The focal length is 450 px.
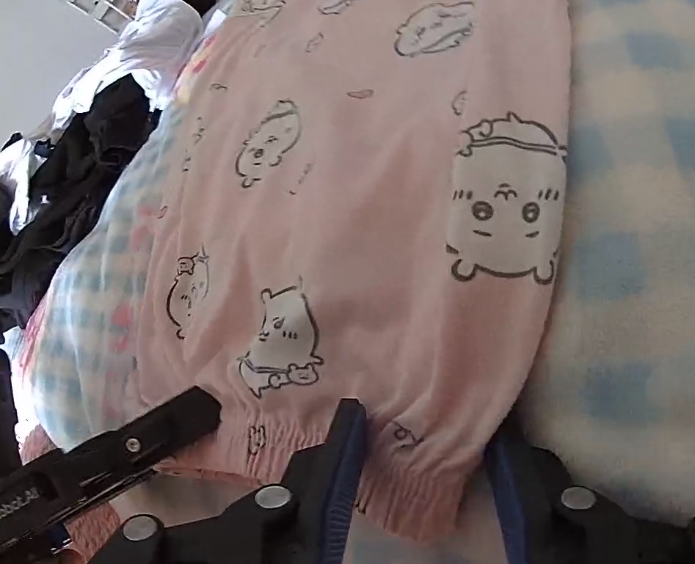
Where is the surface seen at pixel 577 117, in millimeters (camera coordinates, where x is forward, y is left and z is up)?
(95, -55, 42)

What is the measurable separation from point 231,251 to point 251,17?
0.209m

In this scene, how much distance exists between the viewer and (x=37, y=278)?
1.321 feet

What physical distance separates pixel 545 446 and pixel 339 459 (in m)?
0.045

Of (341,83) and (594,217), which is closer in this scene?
(594,217)

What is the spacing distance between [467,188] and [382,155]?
1.50 inches

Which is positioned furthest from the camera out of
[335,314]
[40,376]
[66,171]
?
[66,171]

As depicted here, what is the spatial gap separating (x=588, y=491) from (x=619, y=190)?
0.065 metres

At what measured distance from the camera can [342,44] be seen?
0.184m

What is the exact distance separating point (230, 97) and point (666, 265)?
0.752 ft

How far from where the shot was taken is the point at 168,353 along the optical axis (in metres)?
0.196

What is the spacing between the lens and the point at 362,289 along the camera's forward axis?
0.418ft

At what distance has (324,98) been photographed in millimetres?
172

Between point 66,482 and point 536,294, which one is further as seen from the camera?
point 66,482

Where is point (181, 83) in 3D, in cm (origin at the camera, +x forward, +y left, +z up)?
(40.8, 17.5, 20.0)

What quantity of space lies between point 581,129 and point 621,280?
0.039m

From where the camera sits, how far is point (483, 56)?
121 mm

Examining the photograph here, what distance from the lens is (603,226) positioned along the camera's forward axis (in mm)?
88

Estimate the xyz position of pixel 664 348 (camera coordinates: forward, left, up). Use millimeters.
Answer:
(73, -62, -13)

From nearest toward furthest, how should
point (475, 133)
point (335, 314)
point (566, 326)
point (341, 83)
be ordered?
point (566, 326) → point (475, 133) → point (335, 314) → point (341, 83)

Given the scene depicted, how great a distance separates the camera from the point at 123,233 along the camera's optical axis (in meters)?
0.305

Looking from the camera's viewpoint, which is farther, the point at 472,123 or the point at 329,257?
the point at 329,257

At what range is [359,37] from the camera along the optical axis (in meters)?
0.179
